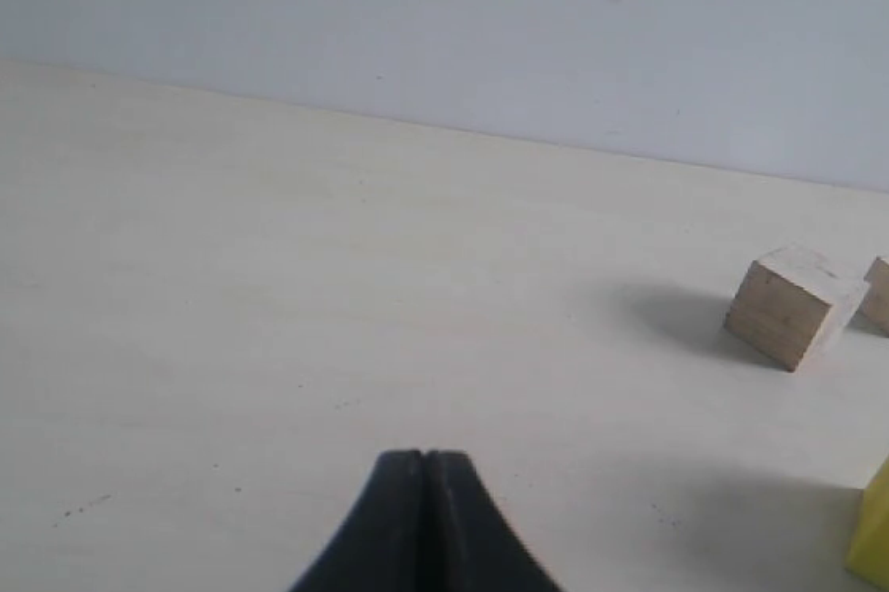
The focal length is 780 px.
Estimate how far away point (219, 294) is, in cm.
43.6
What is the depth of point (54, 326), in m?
0.395
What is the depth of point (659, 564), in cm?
33.2
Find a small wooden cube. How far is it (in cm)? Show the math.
Location: (797, 300)
Edges: (764, 353), (822, 255)
Size in the image = √((822 - 764)² + (353 - 255)²) = 114 px
True size ≈ 6.9 cm
Distance from the camera = focal length × true size / size in the image = 780 × 6.9 / 114 = 47.2 cm
